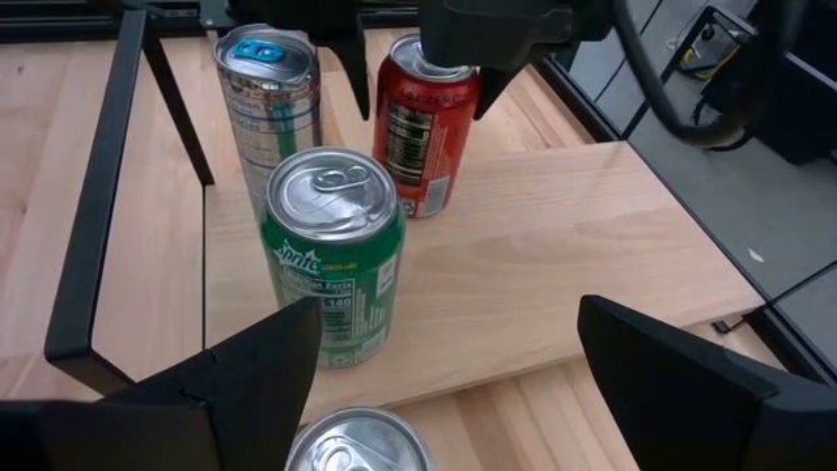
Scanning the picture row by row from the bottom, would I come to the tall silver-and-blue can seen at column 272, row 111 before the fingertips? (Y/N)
N

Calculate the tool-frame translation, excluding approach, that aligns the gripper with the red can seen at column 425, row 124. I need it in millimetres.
Left by 5 millimetres / up by 30 millimetres

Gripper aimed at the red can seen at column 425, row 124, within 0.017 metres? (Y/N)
N

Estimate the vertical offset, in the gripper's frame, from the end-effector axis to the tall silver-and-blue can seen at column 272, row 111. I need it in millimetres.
Up by 40 millimetres

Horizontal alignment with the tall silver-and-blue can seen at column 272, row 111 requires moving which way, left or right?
Left

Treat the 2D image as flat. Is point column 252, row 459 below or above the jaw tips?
Below

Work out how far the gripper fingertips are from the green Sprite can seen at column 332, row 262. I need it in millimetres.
76 millimetres

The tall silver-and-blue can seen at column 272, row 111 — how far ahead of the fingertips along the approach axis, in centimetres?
13.5 centimetres

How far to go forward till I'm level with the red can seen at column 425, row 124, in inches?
6.8 inches

